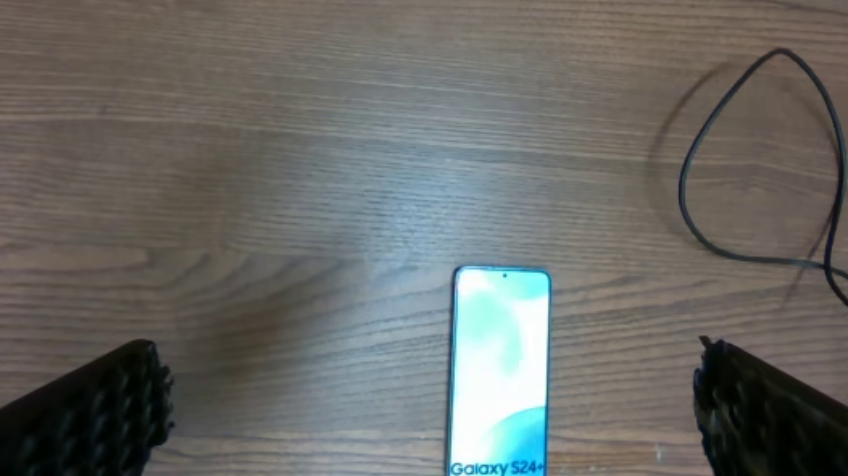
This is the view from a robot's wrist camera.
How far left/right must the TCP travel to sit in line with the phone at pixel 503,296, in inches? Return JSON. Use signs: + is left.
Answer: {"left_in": -2.5}
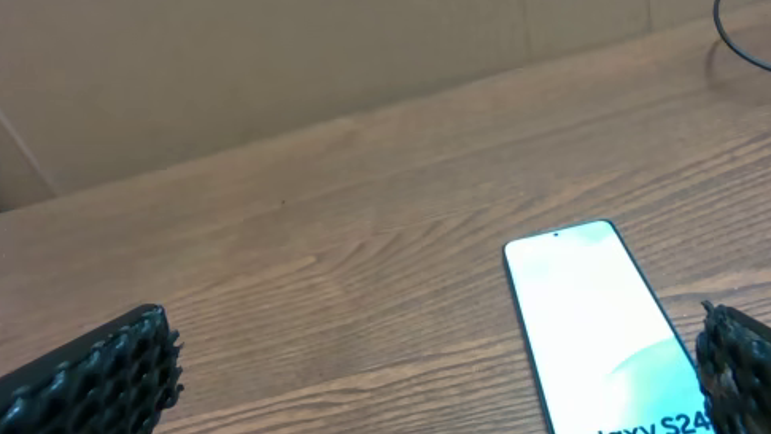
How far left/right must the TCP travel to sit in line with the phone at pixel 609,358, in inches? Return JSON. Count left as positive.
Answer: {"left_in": -3.7}
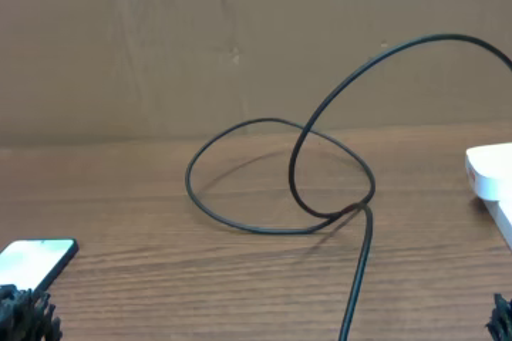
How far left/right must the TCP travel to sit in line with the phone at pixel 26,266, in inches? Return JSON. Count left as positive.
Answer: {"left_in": 9.2}
